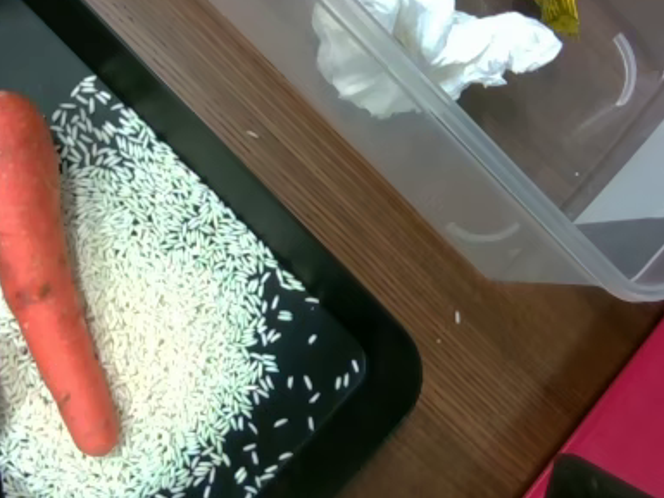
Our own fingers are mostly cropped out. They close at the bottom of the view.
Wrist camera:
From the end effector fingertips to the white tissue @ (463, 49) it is 21.2 centimeters.
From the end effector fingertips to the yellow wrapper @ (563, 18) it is 26.4 centimeters.
